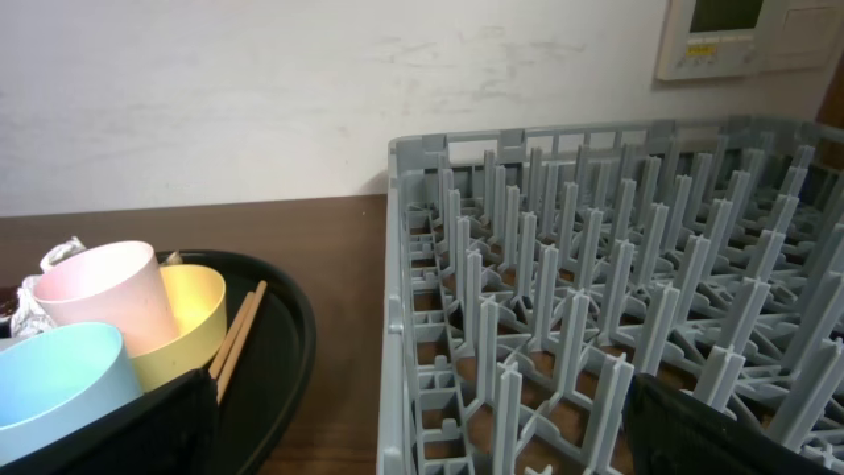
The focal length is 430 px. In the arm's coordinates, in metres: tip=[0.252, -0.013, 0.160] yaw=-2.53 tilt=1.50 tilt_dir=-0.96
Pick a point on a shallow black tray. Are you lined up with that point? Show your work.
Shallow black tray: at (268, 384)
Spot straight below the gripper: below the picture
Error right in the picture ≈ -0.121 m
Error up in the picture ≈ 0.158 m
Picture right, in the arm's axes = (cos(yaw), sin(yaw)) = (cos(-2.53), sin(-2.53)) = (-0.819, -0.574)
Picture up, in the arm's axes = (-sin(yaw), cos(yaw)) = (0.574, -0.819)
Move = error right × picture right + error up × picture up = -0.121 × (-0.819, -0.574) + 0.158 × (0.574, -0.819) = (0.190, -0.060) m
Goal = tip + move = (0.252, -0.013) + (0.190, -0.060) = (0.442, -0.073) m
Length of the move = √(0.190² + (-0.060)²) = 0.199 m
Lined up (within 0.02 m)? 0.199 ≥ 0.02, so no
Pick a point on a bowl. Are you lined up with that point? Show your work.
Bowl: at (69, 380)
Spot straight below the gripper: below the picture
Error right in the picture ≈ -0.219 m
Error up in the picture ≈ 0.117 m
Picture right, in the arm's axes = (cos(yaw), sin(yaw)) = (cos(-2.53), sin(-2.53)) = (-0.819, -0.574)
Picture up, in the arm's axes = (-sin(yaw), cos(yaw)) = (0.574, -0.819)
Move = error right × picture right + error up × picture up = -0.219 × (-0.819, -0.574) + 0.117 × (0.574, -0.819) = (0.247, 0.030) m
Goal = tip + move = (0.252, -0.013) + (0.247, 0.030) = (0.499, 0.017) m
Length of the move = √(0.247² + 0.030²) = 0.249 m
Lined up (within 0.02 m)? 0.249 ≥ 0.02, so no
